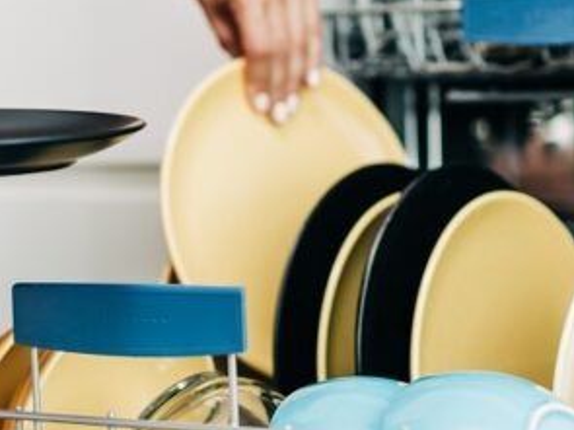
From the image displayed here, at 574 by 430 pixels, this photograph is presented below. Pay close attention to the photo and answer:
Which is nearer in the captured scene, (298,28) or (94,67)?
(298,28)

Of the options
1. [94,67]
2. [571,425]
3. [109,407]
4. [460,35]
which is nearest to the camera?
[571,425]

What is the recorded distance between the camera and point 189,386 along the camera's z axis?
107 cm

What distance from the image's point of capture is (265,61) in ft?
4.48

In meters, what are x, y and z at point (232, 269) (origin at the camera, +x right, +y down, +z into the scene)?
(-0.04, 0.04, 1.34)

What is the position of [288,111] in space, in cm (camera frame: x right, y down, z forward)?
(0, -8, 140)

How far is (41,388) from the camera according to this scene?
114 centimetres

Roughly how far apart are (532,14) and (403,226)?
0.16 m

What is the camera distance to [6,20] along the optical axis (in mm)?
1731

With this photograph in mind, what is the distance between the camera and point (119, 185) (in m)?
1.65

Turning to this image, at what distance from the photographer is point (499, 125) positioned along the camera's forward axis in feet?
4.98

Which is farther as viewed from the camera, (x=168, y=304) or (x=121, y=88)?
(x=121, y=88)

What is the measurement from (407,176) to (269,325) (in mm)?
151

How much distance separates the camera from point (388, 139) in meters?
1.44

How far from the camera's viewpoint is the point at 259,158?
1385mm

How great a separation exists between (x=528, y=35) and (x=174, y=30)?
0.50 meters

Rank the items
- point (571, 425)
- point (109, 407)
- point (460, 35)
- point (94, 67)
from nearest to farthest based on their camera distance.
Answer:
point (571, 425) < point (109, 407) < point (460, 35) < point (94, 67)

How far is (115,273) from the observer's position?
165 centimetres

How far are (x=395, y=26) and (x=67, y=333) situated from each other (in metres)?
0.52

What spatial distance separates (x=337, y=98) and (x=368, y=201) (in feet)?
0.53

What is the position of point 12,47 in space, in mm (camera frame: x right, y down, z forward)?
(-265, -162, 1727)

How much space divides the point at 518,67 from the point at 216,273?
274 millimetres

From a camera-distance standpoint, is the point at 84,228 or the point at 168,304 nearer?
the point at 168,304
